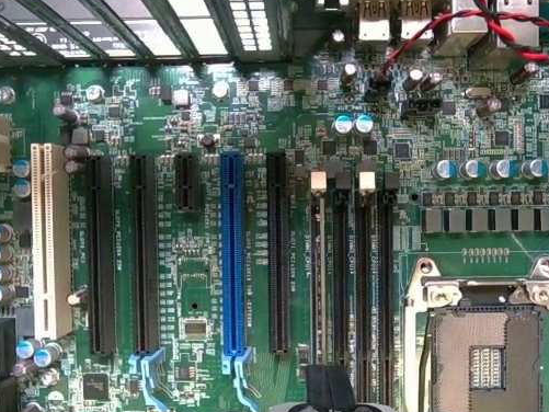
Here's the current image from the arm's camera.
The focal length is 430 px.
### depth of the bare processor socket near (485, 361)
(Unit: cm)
About 19.3 centimeters

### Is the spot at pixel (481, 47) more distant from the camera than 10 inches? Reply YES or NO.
NO

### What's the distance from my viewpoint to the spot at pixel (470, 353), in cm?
About 19.3 centimeters

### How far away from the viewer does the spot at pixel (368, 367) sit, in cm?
About 19.6 centimeters

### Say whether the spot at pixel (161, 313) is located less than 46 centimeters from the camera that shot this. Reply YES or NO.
YES

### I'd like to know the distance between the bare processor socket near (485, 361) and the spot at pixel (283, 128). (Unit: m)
About 0.143 meters

